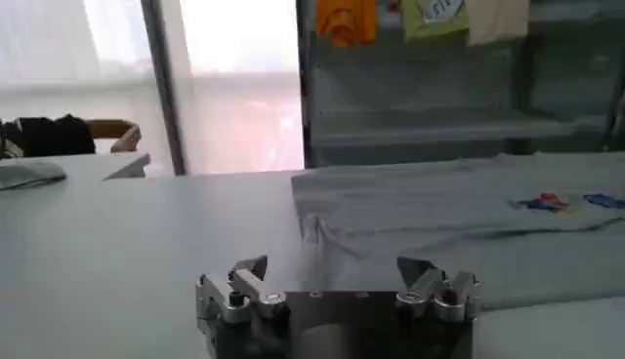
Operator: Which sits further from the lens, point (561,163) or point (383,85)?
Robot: Point (383,85)
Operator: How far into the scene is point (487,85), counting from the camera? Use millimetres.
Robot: 1388 mm
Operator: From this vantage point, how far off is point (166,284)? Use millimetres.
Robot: 278 mm
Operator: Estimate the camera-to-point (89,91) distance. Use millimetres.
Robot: 1619 mm
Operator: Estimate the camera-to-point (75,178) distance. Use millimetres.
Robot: 579 mm
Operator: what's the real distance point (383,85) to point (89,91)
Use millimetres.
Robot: 1456 mm
